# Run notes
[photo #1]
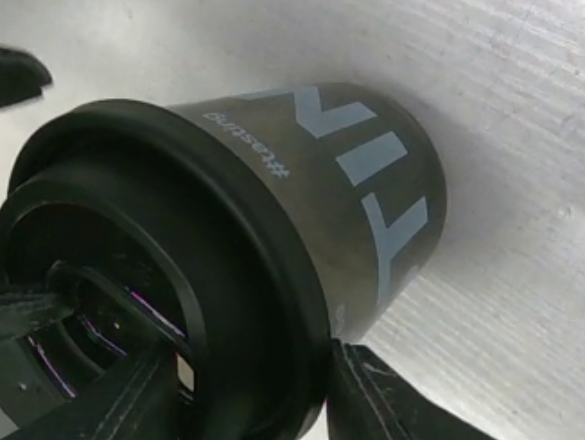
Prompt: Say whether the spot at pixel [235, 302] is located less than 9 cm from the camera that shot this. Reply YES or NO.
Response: NO

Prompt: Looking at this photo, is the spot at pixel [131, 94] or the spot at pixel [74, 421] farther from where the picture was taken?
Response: spot at pixel [131, 94]

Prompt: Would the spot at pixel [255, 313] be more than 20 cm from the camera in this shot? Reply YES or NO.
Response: NO

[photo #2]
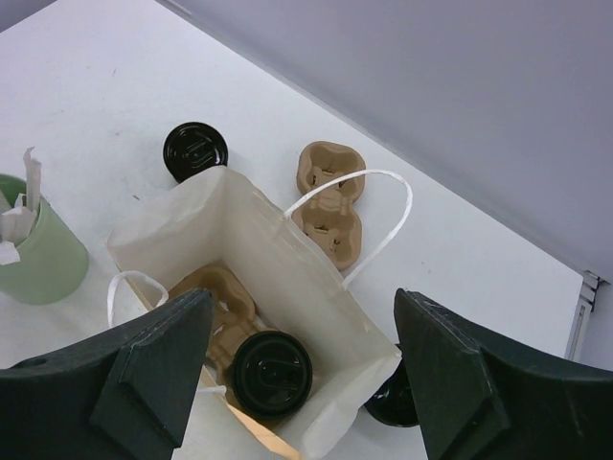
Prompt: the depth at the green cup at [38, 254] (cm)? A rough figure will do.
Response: 40

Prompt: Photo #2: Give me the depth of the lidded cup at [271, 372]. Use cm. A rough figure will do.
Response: 39

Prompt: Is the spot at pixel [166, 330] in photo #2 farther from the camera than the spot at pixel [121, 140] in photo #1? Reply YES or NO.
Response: NO

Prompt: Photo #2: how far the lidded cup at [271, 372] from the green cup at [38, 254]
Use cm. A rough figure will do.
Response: 28

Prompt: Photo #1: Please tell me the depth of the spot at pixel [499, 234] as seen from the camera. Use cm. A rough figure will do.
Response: 21

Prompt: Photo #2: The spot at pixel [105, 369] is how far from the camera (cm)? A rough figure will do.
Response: 7

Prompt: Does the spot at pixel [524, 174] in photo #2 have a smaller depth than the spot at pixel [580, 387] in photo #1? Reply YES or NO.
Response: NO

